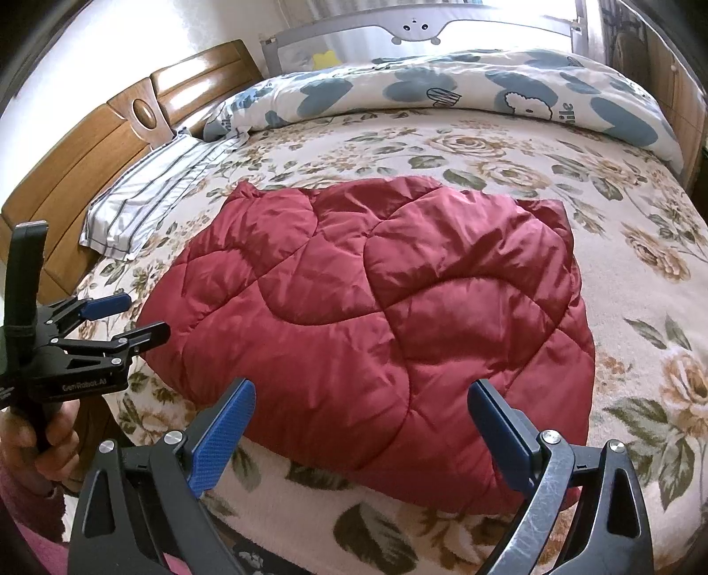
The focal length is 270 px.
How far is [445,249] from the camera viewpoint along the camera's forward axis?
203mm

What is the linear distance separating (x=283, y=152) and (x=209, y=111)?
890mm

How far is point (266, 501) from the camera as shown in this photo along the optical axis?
19.8 centimetres

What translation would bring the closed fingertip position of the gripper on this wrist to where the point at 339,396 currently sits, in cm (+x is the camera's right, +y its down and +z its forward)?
(-1.4, 2.2, 3.4)

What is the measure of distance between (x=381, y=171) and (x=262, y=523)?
1.902 ft

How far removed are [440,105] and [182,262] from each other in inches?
31.95

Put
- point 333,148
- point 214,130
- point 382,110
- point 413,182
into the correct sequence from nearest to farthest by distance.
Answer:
point 413,182 < point 333,148 < point 382,110 < point 214,130

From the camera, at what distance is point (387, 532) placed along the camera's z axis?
16.5cm

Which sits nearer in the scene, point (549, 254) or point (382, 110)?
point (549, 254)

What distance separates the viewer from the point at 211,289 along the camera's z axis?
249 mm

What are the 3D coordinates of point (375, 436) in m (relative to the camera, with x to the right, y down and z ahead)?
(0.009, 0.081, 0.152)

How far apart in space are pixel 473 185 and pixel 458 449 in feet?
1.385

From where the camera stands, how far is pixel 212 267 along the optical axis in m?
0.267

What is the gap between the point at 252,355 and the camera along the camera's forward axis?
0.620 ft

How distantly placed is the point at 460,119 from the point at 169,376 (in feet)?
2.810

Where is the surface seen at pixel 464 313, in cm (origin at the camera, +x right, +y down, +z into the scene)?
(7.2, 0.8, 17.7)

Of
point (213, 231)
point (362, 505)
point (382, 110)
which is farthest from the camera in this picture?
point (382, 110)

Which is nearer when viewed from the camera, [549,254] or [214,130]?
[549,254]

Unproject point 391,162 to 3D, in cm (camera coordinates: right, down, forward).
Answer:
(6.6, -28.8, 50.6)

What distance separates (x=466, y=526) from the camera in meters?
0.152

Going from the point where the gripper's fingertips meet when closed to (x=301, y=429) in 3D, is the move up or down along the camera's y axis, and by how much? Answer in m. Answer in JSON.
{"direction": "down", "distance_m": 0.047}

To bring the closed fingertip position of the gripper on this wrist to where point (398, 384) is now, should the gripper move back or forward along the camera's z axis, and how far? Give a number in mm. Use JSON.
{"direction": "forward", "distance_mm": 37}

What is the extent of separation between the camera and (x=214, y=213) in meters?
0.569

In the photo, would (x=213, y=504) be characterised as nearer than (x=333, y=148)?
Yes

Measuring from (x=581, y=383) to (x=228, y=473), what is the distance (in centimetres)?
32.9

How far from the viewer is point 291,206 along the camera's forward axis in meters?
0.307

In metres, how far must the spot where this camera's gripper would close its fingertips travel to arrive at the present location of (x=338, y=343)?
0.055
